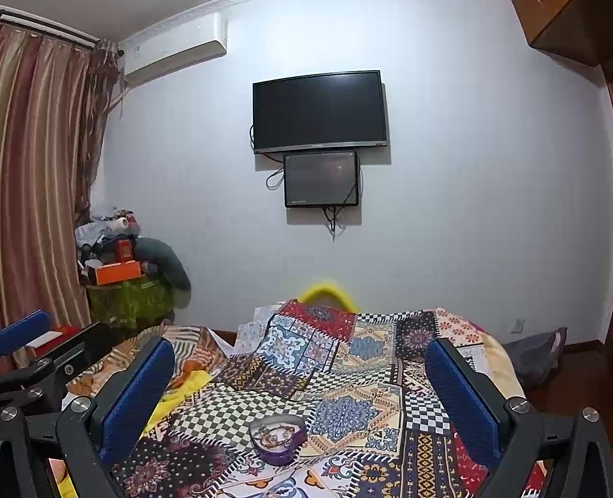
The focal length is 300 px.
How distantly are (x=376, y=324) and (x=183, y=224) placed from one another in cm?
141.0

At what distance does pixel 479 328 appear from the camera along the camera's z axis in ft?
2.705

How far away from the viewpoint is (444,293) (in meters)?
1.558

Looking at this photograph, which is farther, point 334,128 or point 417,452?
point 334,128

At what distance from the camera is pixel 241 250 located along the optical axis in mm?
1777

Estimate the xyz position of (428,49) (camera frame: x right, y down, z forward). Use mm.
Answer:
(724, -1171, 1357)

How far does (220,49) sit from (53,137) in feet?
4.134

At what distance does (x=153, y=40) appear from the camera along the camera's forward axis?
5.198 feet

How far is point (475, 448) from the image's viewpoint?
0.238ft

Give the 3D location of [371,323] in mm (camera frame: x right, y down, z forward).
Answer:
(229, 257, 1008)

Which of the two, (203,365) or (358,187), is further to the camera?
(358,187)

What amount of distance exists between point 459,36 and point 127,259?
7.822 ft

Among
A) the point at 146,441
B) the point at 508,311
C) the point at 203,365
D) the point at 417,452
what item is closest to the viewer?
the point at 417,452

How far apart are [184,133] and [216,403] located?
1.746 m

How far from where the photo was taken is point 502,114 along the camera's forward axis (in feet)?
4.345

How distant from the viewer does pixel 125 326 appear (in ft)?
4.901

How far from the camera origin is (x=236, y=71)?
1.620m

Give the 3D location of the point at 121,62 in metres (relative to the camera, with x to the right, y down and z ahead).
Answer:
(-1.499, -1.556, 1.754)

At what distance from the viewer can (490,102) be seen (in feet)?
4.368

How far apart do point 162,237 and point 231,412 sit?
165.9 centimetres

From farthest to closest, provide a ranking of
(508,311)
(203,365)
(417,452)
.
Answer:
(508,311) > (203,365) > (417,452)

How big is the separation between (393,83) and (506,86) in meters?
0.725
